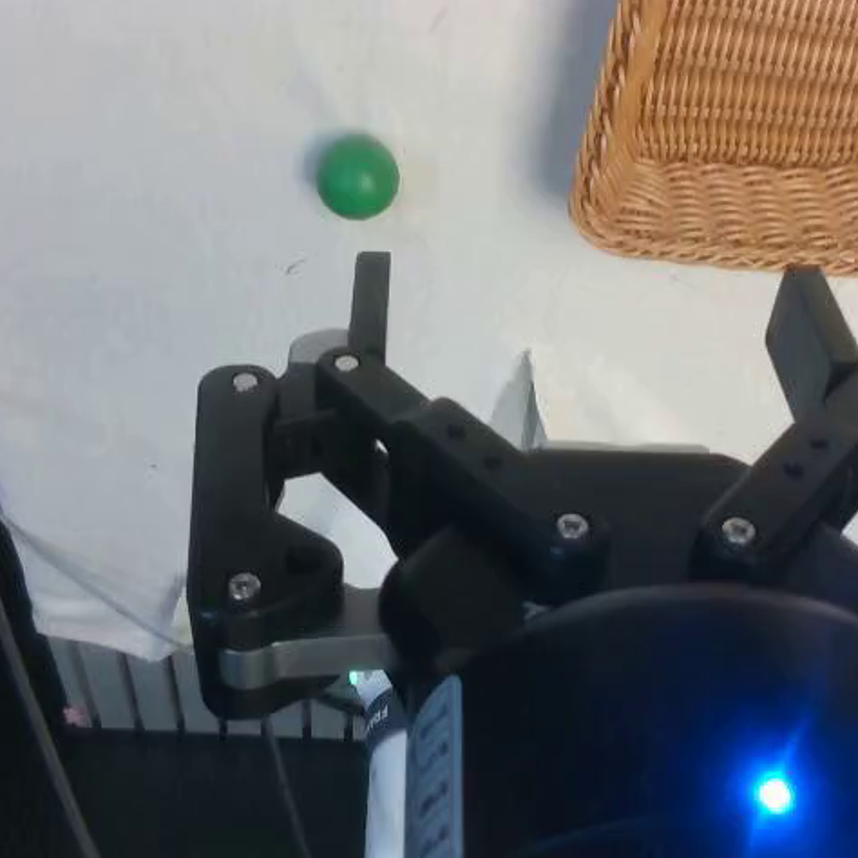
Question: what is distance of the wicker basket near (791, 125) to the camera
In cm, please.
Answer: 57 centimeters.

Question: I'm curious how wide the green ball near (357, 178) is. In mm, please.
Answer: 44 millimeters.

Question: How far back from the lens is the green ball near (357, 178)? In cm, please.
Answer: 57 centimeters.

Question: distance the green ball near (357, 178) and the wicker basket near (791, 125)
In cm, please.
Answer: 22 centimeters.

